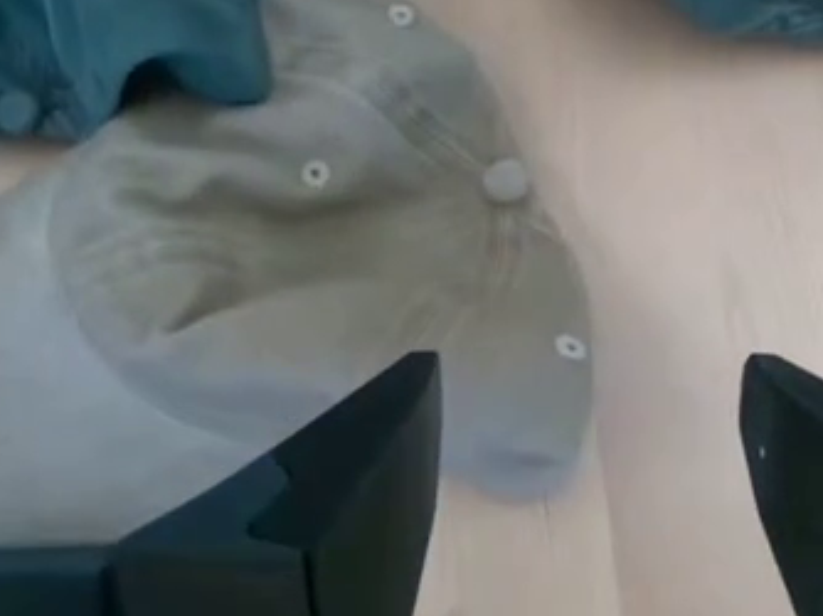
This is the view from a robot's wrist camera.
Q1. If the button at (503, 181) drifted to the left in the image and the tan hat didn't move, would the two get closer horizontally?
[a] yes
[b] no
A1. a

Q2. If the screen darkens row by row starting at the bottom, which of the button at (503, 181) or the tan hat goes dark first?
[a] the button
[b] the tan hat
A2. b

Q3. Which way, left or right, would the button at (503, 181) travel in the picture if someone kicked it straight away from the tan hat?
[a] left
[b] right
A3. b

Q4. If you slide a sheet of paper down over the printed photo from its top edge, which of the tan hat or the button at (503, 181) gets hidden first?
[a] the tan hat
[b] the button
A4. b

